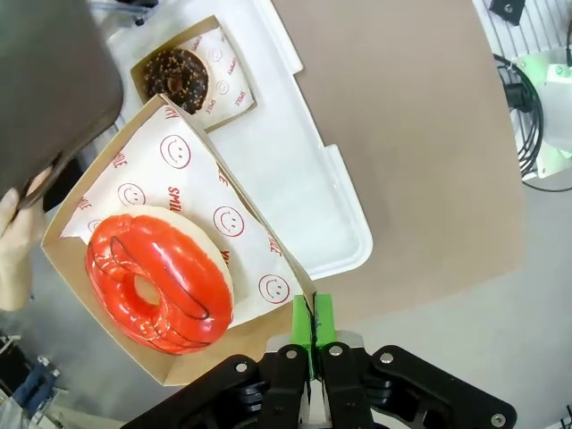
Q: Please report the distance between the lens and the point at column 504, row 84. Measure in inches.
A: 16.9 in.
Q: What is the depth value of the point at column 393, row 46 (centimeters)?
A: 34.2 cm.
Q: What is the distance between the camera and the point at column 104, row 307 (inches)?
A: 6.2 in.
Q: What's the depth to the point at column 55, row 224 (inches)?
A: 6.3 in.
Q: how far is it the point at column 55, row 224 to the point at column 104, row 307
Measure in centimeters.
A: 5.9 cm.
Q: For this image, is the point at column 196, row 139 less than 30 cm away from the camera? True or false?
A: True.
